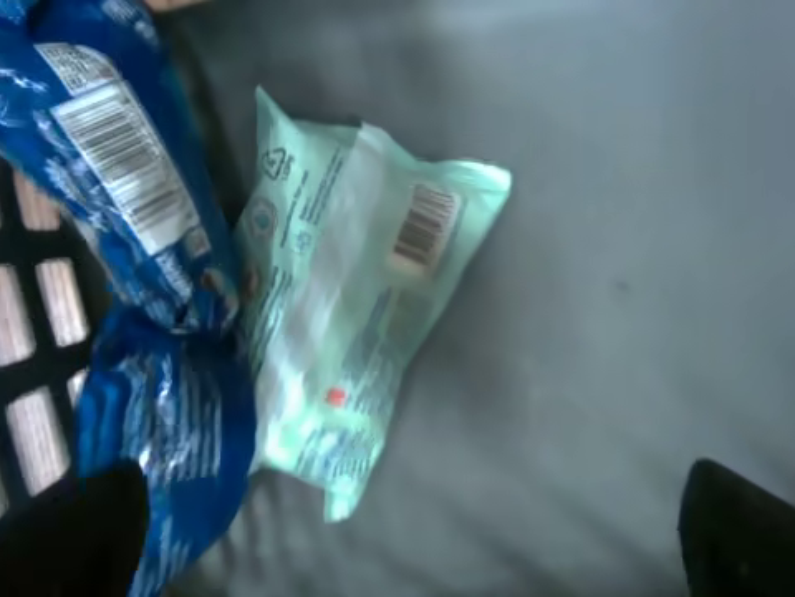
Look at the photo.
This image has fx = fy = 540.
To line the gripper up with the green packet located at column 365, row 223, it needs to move 0.011 meters left.
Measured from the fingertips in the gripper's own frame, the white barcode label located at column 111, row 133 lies 0.065 meters left, 0.053 meters up and 0.053 meters forward.
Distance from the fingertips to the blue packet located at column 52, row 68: 0.111 meters.
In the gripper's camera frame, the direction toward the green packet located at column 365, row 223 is up.
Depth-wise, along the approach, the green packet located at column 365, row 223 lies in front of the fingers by 0.081 meters.
